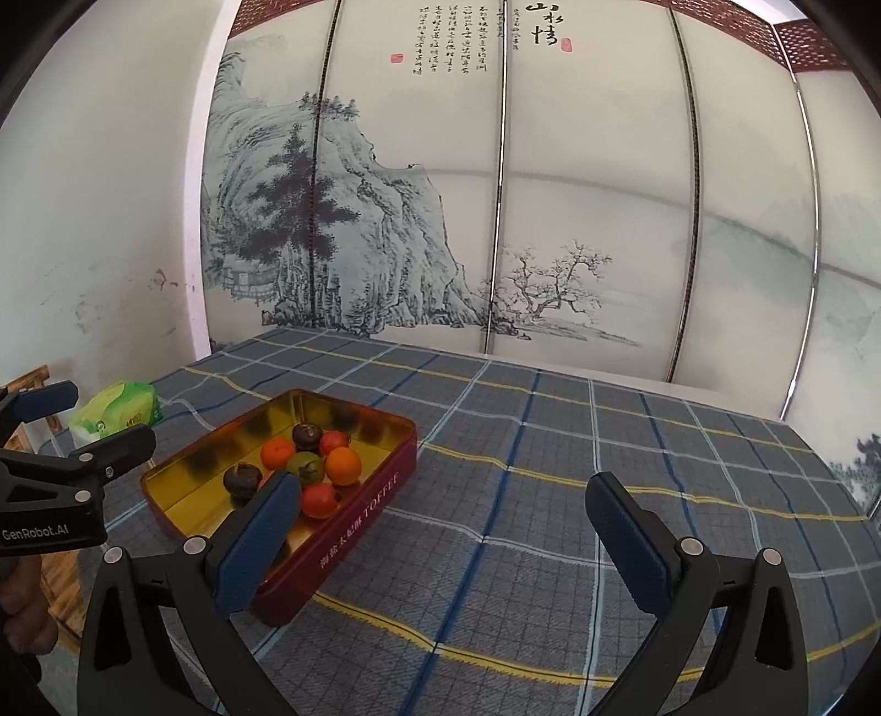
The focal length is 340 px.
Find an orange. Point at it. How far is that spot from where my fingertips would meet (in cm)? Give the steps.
Where the fingertips would meet: at (444, 466), depth ≈ 12.9 cm
Orange: at (341, 463), depth ≈ 30.0 cm
Forward = object depth - fingertip depth = 30.0 - 12.9 = 17.1 cm
Right of the fingertips ≈ -9.5 cm
Down from the fingertips ≈ 4.8 cm
Total distance = √(forward² + right² + down²) = √(17.1² + (-9.5)² + 4.8²) = 20.1 cm
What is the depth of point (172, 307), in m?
0.910
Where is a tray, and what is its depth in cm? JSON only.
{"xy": [188, 498], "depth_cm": 24.8}
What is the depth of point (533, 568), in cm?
23.0
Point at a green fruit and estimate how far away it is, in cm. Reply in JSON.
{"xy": [307, 466], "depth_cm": 28.6}
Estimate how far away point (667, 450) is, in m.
0.388
